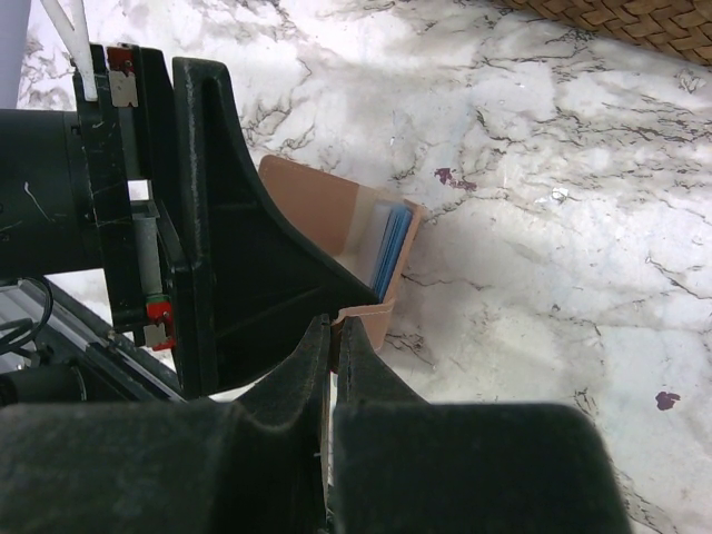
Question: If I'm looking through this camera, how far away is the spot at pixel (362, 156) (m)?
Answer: 0.269 m

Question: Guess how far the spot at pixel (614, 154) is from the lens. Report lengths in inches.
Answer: 8.0 in

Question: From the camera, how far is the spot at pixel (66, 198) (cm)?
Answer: 13.3 cm

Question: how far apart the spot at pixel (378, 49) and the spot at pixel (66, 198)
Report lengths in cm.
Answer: 20.0 cm

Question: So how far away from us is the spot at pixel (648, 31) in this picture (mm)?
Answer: 180 mm

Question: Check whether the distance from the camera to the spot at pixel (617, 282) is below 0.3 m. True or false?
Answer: True

